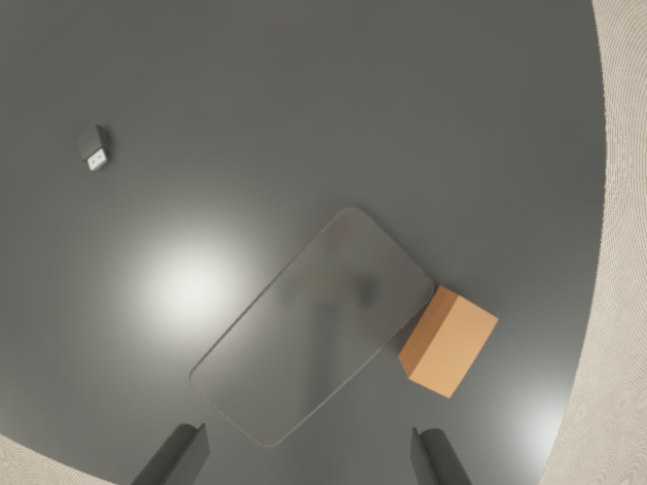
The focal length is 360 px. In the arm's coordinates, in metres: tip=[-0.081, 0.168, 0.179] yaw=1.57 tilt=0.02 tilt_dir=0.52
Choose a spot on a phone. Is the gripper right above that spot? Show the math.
Phone: pixel (312, 327)
Where the gripper would land: (320, 339)
Gap right in the picture: about -0.005 m
Gap up in the picture: about 0.007 m
Picture right, in the arm's axes = (cos(yaw), sin(yaw)) = (cos(1.57), sin(1.57)) = (0.001, 1.000)
Picture up, in the arm's axes = (-sin(yaw), cos(yaw)) = (-1.000, 0.001)
Move = gap right * picture right + gap up * picture up = -0.005 * (0.001, 1.000) + 0.007 * (-1.000, 0.001) = (-0.007, -0.005) m
Target = tip + move = (-0.081, 0.168) + (-0.007, -0.005) = (-0.088, 0.163) m
Length of the move = sqrt((-0.007)^2 + (-0.005)^2) = 0.009 m
Lined up (within 0.02 m)? 0.009 < 0.02, so yes
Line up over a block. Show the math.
Block: pixel (445, 342)
Where the gripper would land: (320, 339)
Gap right in the picture: about 0.069 m
Gap up in the picture: about 0.005 m
Picture right, in the arm's axes = (cos(yaw), sin(yaw)) = (cos(1.57), sin(1.57)) = (0.001, 1.000)
Picture up, in the arm's axes = (-sin(yaw), cos(yaw)) = (-1.000, 0.001)
Move = gap right * picture right + gap up * picture up = 0.069 * (0.001, 1.000) + 0.005 * (-1.000, 0.001) = (-0.005, 0.069) m
Target = tip + move = (-0.081, 0.168) + (-0.005, 0.069) = (-0.086, 0.237) m
Length of the move = sqrt((-0.005)^2 + 0.069^2) = 0.069 m
Already lined up (within 0.02 m)? 0.069 >= 0.02, so no
